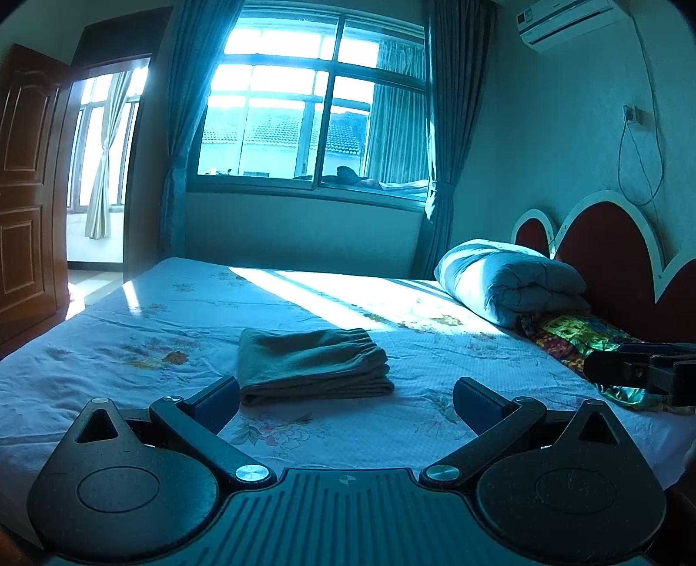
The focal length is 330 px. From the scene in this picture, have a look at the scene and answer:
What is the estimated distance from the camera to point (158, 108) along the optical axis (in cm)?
149.9

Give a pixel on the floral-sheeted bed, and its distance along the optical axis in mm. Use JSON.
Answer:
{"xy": [130, 314], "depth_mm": 773}

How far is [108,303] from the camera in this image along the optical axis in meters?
0.797

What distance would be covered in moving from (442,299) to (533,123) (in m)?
1.303

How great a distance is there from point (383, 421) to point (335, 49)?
2.303m

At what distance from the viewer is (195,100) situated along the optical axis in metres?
1.509

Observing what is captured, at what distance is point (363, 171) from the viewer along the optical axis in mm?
2253

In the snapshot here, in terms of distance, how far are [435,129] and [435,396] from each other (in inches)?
72.88

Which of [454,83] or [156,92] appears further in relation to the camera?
[454,83]

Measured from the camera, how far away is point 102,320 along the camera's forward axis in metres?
0.695

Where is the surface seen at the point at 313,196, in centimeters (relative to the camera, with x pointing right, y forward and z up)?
(-22.0, 196.8, 66.6)

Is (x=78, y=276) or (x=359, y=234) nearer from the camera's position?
(x=359, y=234)

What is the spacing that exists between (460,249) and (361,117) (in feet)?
4.404

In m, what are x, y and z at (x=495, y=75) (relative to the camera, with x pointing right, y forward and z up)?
(1.088, 1.791, 1.680)

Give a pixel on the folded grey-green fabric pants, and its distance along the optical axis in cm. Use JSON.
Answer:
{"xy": [314, 364], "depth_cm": 63.5}

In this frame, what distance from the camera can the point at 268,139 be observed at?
195.3 cm

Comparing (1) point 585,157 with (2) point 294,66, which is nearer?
(1) point 585,157

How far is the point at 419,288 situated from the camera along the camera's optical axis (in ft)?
4.951

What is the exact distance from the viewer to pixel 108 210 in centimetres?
285.2
